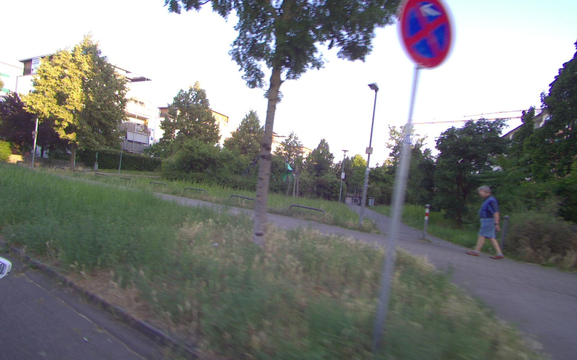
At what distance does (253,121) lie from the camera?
45.0m

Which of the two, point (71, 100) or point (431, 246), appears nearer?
point (431, 246)

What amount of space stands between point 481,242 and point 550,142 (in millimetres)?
20254

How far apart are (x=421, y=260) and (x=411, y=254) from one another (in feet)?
1.43

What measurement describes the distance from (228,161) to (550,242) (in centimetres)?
2088

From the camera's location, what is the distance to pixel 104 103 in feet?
80.5

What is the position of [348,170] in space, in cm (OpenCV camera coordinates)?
(1472, -427, 7490)

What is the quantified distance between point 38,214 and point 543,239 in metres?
11.1

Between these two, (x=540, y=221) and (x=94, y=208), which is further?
(x=540, y=221)

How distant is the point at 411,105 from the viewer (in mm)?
2349

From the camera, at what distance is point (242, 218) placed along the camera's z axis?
278 inches

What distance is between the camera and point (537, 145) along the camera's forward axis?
2313 centimetres

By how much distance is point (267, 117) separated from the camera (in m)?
4.90

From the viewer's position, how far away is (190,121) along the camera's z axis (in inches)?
1406

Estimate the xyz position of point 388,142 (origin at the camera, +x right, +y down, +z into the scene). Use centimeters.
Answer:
(2565, -1135, 7694)

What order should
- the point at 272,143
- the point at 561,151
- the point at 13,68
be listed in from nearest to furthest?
the point at 272,143
the point at 561,151
the point at 13,68

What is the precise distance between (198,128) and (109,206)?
28.4 meters

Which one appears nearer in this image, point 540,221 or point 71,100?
point 540,221

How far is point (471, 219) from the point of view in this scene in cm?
1348

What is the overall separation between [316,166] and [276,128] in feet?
135

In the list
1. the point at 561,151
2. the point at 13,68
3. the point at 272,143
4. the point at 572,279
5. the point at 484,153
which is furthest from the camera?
the point at 13,68

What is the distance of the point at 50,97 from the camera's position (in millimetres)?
22584

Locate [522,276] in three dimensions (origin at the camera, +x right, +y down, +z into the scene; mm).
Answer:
(4579, 1680, 5847)
